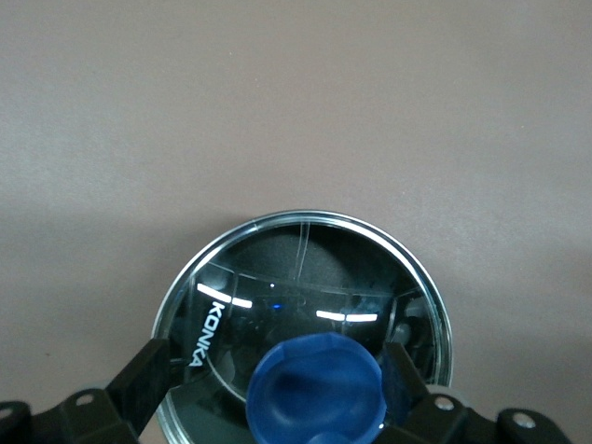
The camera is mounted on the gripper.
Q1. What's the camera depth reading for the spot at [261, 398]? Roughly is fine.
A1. 15 centimetres.

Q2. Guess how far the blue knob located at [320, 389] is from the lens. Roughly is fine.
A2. 15 centimetres.

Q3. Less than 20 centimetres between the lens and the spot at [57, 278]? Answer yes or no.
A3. No.

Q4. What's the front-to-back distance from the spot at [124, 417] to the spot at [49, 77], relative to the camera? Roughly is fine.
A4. 16 centimetres.

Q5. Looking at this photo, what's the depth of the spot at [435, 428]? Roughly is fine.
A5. 9 centimetres.

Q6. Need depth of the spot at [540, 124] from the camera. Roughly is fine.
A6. 31 centimetres.

